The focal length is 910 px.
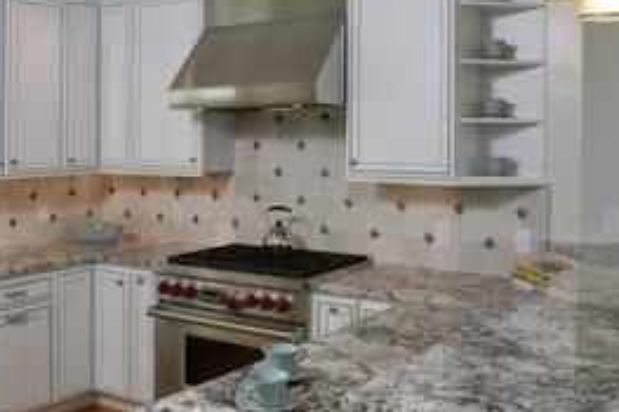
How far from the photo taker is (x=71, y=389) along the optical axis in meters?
4.86

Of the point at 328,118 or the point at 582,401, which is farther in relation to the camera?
the point at 328,118

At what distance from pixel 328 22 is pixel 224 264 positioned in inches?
48.7

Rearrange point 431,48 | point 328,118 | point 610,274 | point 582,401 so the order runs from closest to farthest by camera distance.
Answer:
point 582,401 < point 610,274 < point 431,48 < point 328,118

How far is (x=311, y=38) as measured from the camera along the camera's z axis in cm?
428

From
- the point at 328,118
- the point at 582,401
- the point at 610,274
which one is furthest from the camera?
the point at 328,118

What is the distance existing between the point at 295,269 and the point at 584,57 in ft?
5.17

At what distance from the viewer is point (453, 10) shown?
399cm

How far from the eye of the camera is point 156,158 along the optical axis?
5.04 m

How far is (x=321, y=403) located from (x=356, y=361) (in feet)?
1.26

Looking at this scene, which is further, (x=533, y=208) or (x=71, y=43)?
(x=71, y=43)

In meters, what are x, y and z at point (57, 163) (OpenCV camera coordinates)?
(-1.41, -0.23, 5.05)

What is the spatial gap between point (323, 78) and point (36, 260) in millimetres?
1816

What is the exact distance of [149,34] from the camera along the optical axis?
5.04 m

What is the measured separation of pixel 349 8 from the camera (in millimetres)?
4250

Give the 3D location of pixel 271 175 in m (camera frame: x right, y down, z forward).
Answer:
(-0.21, -0.16, 4.98)

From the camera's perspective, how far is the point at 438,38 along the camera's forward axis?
4.02 m

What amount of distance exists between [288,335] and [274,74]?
3.95 ft

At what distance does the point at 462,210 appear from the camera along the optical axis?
433 centimetres

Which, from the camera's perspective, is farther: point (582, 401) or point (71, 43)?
point (71, 43)

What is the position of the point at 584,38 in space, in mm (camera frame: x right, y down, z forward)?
(1189, -716, 4093)

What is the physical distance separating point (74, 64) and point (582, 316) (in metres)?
3.63

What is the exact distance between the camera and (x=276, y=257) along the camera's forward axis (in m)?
4.59
